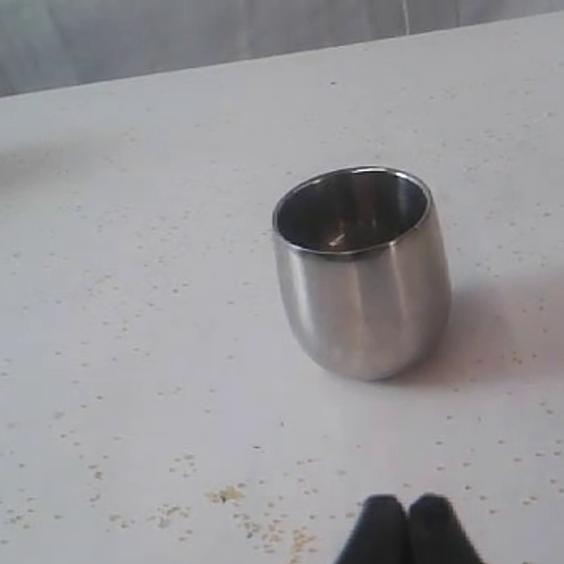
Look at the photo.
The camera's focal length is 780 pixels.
How far away from the viewer does the steel cup sit? about 304 mm
Verify: width of the steel cup > 43 mm? Answer yes or no. yes
